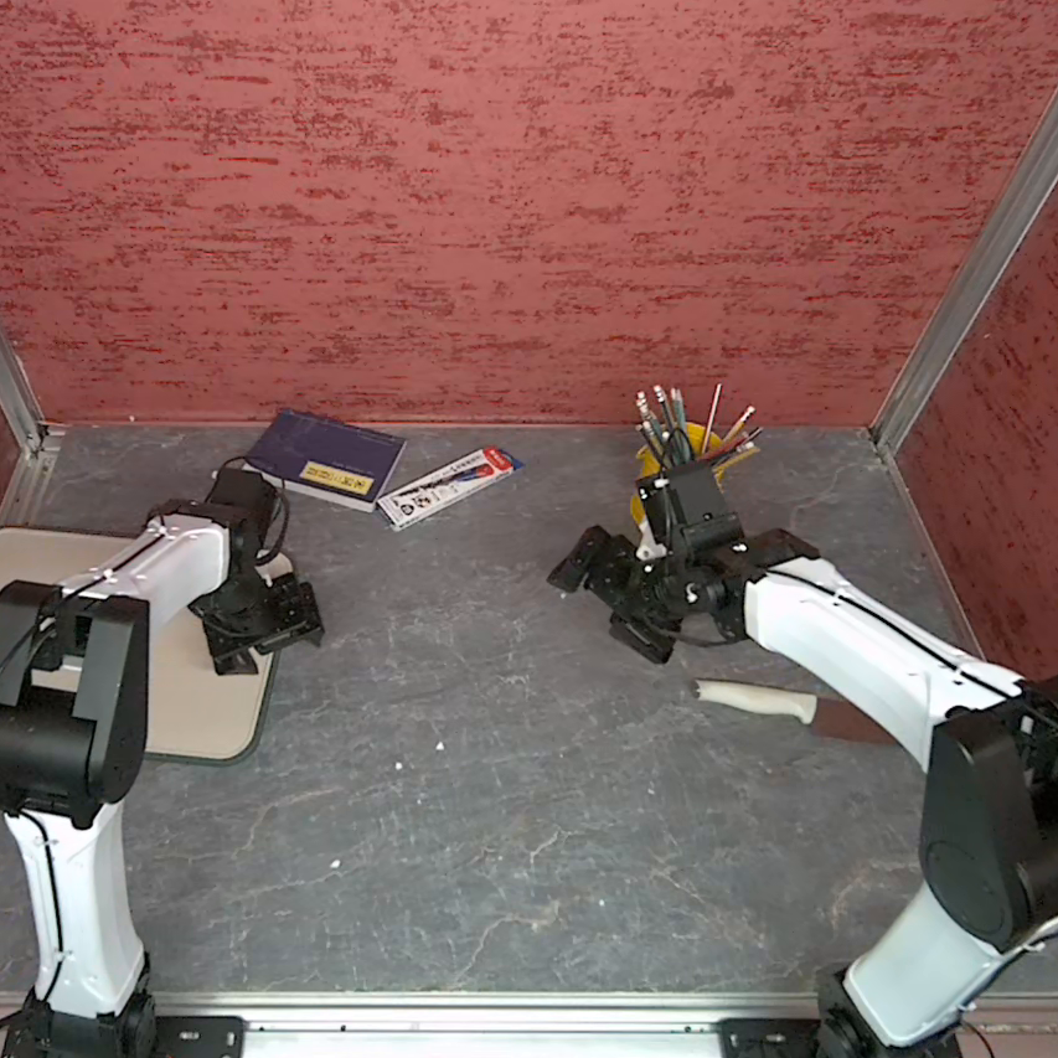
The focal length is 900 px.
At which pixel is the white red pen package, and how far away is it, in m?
(470, 474), 1.162 m
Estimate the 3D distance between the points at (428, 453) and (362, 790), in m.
0.474
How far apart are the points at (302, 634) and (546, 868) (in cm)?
32.9
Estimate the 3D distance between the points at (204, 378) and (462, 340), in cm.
35.2
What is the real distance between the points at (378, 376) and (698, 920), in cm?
74.4
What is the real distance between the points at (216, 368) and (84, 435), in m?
0.205
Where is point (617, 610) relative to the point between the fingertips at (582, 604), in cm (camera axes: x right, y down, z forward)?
1.3, -0.5, -10.2
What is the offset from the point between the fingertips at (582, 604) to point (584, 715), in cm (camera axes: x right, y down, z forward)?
1.1, 12.4, 4.6
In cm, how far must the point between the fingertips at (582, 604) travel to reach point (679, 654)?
16.7
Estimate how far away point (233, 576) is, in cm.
74.6
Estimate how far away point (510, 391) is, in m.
1.229
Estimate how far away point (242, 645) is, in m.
0.892
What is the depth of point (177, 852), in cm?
87.1
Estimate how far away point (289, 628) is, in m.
0.891
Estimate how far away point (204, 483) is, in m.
1.177
